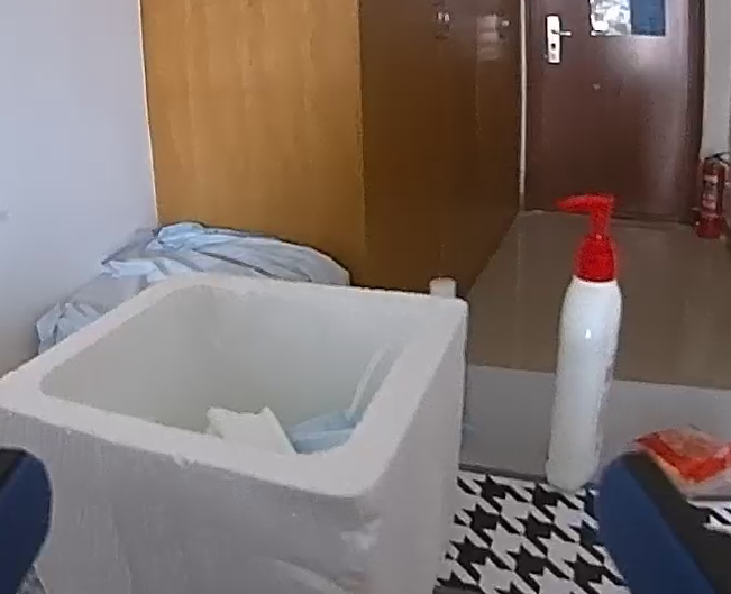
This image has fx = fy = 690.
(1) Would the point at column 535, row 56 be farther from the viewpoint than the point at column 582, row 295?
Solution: yes
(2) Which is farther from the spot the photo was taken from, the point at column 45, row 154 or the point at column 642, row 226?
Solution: point at column 642, row 226
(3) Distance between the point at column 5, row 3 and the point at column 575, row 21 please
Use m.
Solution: 3.12
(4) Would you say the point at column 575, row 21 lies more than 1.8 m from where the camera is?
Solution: yes
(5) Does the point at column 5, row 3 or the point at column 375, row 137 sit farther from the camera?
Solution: point at column 375, row 137
